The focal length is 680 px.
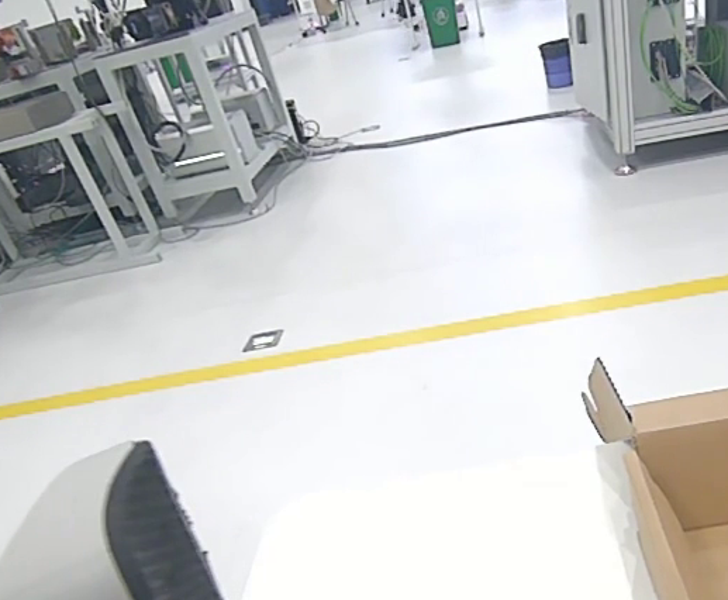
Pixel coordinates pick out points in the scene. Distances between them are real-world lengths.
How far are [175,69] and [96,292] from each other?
4.150 ft

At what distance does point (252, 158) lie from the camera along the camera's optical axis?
13.143 ft

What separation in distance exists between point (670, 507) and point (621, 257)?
82.61 inches

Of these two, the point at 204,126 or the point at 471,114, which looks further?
the point at 471,114

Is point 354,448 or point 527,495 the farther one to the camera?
point 354,448

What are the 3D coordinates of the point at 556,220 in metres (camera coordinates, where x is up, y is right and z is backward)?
(0.321, 0.755, -2.727)

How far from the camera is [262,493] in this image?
1.699 metres

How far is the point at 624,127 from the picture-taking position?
116.90 inches

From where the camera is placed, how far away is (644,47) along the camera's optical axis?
290.9 cm

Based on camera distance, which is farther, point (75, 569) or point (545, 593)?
point (545, 593)

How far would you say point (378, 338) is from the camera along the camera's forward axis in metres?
2.256

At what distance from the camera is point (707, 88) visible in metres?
2.983

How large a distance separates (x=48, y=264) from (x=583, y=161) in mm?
2758

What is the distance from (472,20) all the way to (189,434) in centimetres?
560.7

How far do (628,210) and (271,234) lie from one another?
165.3 cm

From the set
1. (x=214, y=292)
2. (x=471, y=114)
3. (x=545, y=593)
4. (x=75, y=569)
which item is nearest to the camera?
(x=75, y=569)

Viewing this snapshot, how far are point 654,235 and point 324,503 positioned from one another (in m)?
2.195

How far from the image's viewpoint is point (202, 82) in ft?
12.000

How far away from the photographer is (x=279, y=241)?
3.342m

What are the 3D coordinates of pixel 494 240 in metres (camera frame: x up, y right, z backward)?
(0.235, 0.506, -2.710)

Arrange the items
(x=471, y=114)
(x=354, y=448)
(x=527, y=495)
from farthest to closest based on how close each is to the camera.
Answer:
(x=471, y=114), (x=354, y=448), (x=527, y=495)

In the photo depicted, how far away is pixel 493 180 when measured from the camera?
3308 mm

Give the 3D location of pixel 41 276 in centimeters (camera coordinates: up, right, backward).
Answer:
(9.1, -159.1, -379.4)
